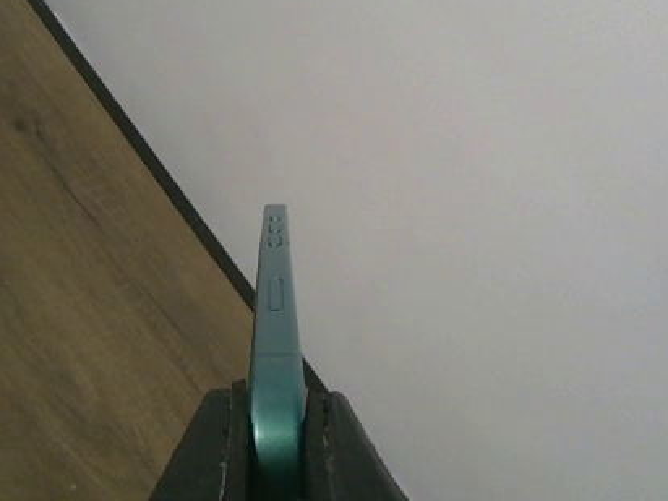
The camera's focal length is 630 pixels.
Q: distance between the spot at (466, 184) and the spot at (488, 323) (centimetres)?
11.2 centimetres.
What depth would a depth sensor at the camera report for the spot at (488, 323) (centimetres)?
50.6 centimetres.
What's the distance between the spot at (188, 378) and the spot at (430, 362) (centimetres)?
20.0 centimetres.
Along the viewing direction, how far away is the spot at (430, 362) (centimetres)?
53.9 centimetres.
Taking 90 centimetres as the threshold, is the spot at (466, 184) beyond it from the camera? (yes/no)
No.
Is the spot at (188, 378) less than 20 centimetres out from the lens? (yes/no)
No.
